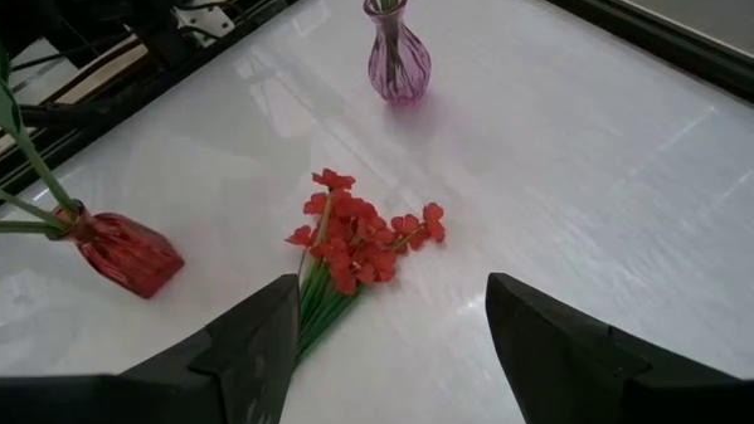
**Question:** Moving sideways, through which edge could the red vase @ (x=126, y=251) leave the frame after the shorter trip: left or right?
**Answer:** Left

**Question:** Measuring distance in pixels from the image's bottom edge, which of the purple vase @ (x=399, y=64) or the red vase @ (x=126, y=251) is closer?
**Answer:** The red vase

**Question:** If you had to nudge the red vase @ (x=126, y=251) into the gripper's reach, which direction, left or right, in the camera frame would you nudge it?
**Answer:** Right

